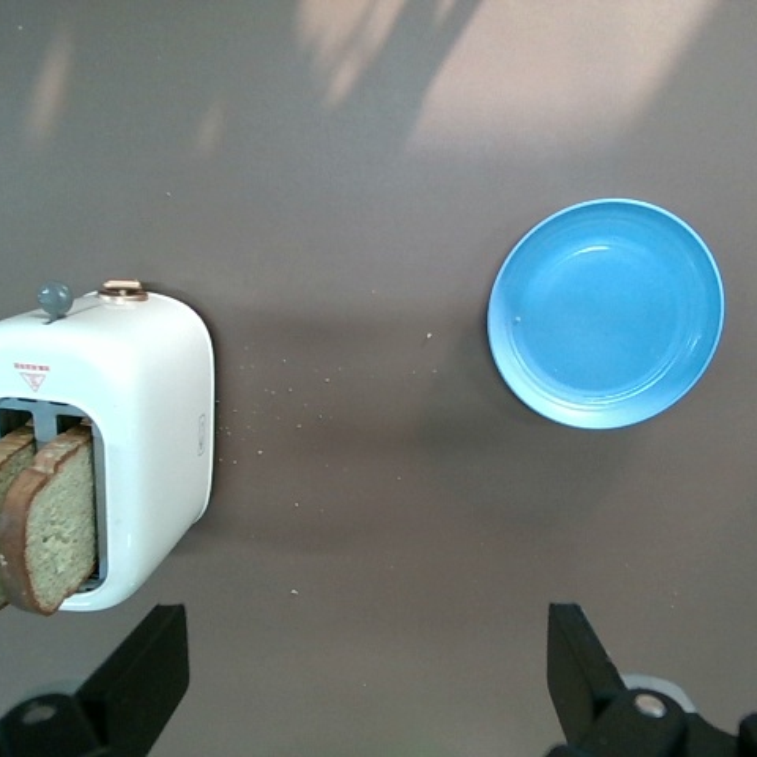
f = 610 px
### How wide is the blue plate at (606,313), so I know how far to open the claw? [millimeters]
200 mm

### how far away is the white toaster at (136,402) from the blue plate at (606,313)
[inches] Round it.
15 in

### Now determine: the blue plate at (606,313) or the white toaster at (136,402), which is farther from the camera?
the blue plate

